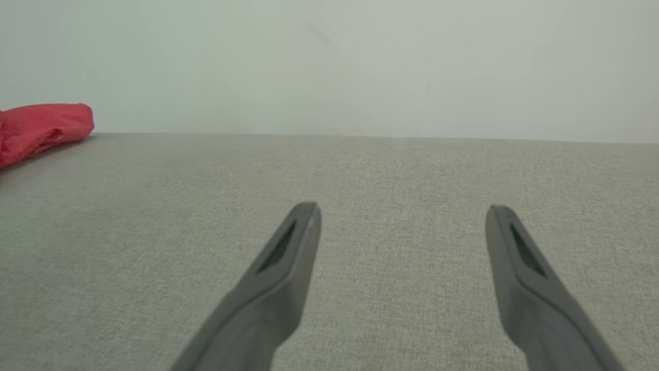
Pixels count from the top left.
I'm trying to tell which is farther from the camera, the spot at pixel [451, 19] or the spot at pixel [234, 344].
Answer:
The spot at pixel [451, 19]
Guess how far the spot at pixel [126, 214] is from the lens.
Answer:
34.8 centimetres
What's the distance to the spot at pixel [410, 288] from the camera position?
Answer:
23.2 centimetres
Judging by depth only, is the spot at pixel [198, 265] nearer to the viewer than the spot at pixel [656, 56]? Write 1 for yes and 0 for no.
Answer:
1
